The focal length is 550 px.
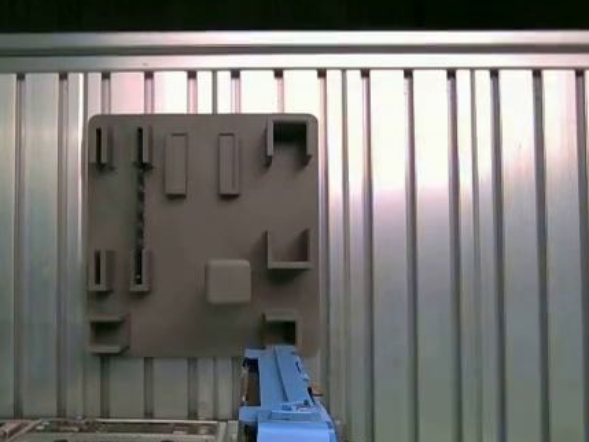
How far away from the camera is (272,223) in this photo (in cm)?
48.4

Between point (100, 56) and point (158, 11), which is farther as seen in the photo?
point (158, 11)

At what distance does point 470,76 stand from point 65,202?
389mm

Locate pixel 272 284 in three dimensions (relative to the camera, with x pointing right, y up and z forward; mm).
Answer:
(-20, -57, 480)

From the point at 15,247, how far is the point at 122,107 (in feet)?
0.525

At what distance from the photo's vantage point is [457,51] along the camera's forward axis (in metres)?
0.522

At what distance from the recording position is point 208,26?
132.7 centimetres

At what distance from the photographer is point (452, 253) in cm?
50.6

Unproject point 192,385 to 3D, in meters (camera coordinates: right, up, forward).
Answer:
(-0.091, -0.147, 0.474)

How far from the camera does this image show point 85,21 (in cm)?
130.4

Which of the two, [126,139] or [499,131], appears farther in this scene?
[499,131]

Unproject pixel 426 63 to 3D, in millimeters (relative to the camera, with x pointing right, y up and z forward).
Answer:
(120, 143, 519)

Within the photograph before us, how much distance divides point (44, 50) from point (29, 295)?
0.739 feet

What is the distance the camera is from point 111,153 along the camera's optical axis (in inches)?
18.58

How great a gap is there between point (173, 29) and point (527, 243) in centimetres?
106.7

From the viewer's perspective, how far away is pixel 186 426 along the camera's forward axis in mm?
447

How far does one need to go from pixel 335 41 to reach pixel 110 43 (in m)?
0.206

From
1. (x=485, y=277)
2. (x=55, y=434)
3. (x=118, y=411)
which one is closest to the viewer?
(x=55, y=434)

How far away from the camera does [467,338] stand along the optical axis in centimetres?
50.1

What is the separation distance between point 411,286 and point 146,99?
0.294 m

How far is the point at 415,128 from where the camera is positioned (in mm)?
514

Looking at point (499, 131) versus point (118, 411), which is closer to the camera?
point (118, 411)

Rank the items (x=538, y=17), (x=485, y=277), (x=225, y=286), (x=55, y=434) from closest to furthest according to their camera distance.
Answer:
(x=225, y=286), (x=55, y=434), (x=485, y=277), (x=538, y=17)
